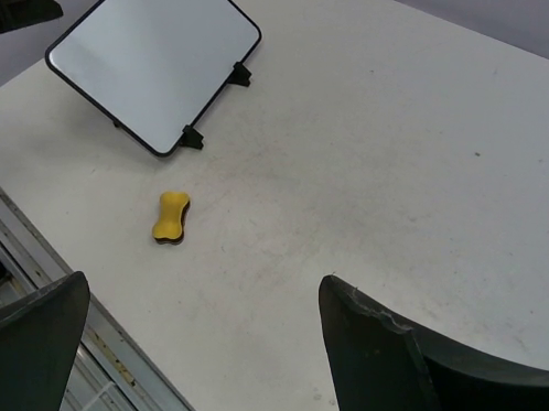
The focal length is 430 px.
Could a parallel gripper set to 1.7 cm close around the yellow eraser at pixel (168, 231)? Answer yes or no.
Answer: no
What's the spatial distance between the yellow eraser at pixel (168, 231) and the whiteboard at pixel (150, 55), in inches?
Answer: 10.5 in
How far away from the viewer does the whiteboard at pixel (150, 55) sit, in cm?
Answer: 62.3 cm
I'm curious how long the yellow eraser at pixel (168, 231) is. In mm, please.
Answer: 71 mm
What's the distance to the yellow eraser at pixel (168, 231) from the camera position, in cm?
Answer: 55.4 cm
